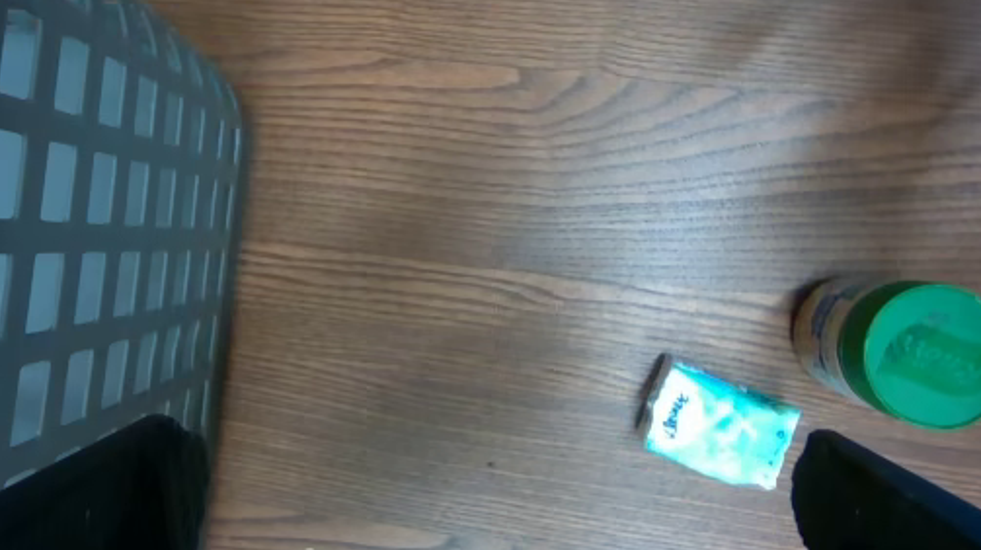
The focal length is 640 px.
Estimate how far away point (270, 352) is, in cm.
39.3
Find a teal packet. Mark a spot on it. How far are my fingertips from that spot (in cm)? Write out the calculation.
Where the fingertips would meet: pixel (488, 456), depth ≈ 9.5 cm
Teal packet: pixel (714, 426), depth ≈ 34.3 cm
Ahead = object depth − fingertip depth = 34.3 − 9.5 = 24.8 cm
Right of the fingertips ≈ 12.1 cm
Down from the fingertips ≈ 7.2 cm
Total distance = √(ahead² + right² + down²) = √(24.8² + 12.1² + 7.2²) = 28.5 cm
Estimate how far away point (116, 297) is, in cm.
25.0
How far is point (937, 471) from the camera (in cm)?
35.9
